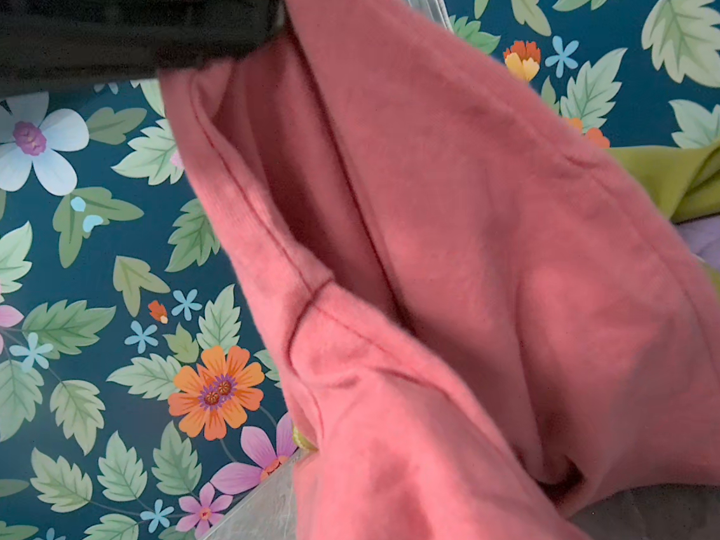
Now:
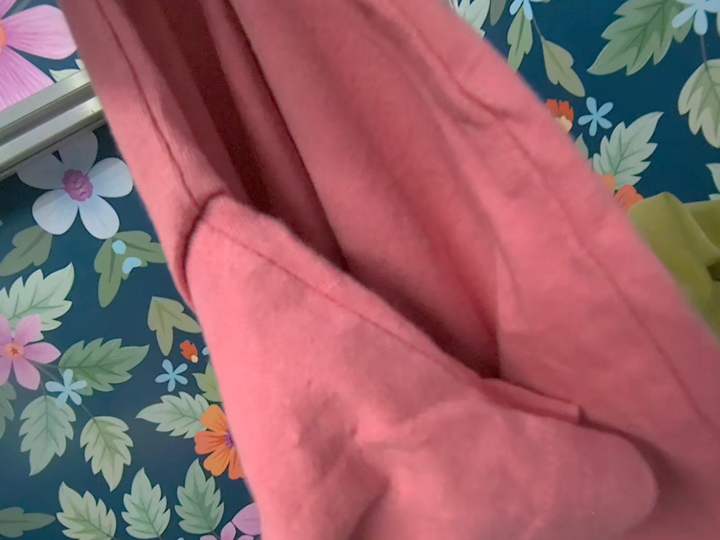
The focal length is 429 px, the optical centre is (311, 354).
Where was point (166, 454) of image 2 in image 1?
[140, 417]
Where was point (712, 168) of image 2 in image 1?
[674, 104]
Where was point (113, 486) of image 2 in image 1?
[87, 450]
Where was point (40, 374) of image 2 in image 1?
[3, 338]
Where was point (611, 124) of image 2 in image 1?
[577, 64]
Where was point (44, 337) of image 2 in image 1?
[5, 300]
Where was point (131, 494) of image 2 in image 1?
[106, 458]
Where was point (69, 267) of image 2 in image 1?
[26, 225]
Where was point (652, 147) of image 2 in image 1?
[617, 86]
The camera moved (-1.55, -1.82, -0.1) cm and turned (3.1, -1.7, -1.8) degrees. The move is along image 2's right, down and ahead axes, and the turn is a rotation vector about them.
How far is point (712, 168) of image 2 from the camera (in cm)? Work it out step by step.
Same point in image 1: (674, 104)
Lens distortion: small, but non-square pixels can throw off triangulation
Depth ≈ 32.5 cm
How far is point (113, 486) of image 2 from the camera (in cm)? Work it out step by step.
Same point in image 1: (87, 450)
Lens distortion: small, but non-square pixels can throw off triangulation
Depth ≈ 43.0 cm
